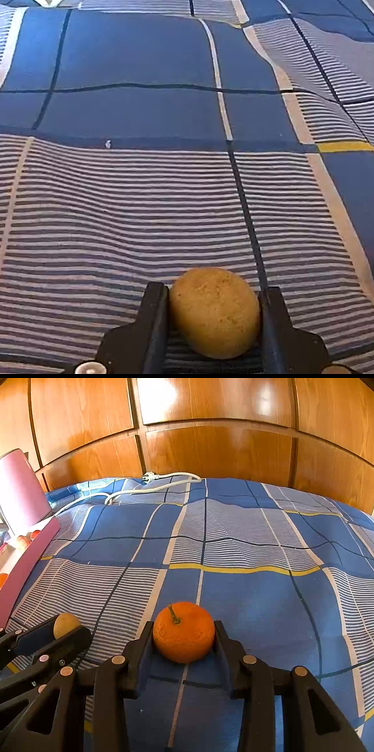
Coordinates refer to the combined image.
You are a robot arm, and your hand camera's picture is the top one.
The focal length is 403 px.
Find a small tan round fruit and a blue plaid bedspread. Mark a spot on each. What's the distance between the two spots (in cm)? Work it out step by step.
Small tan round fruit: at (215, 312), depth ≈ 10.7 cm
Blue plaid bedspread: at (117, 194), depth ≈ 15.8 cm
Difference across the image ≈ 5.0 cm
Depth difference = 15.8 - 10.7 = 5.1 cm
Distance = √(difference across the image² + depth difference²) = √(5.0² + 5.1²) = 7.1 cm
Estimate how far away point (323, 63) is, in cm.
26.4
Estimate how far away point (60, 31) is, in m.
0.240
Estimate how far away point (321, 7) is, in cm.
35.9
